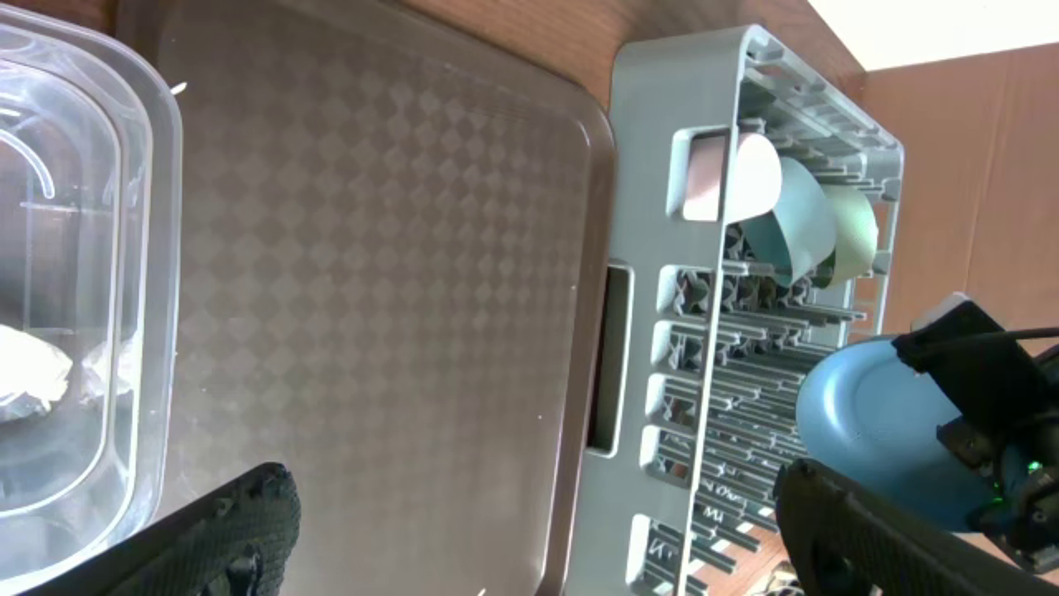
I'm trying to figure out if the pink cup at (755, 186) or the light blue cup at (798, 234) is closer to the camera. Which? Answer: pink cup
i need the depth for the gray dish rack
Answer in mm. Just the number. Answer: 366
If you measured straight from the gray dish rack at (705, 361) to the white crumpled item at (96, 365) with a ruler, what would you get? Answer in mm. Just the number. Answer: 328
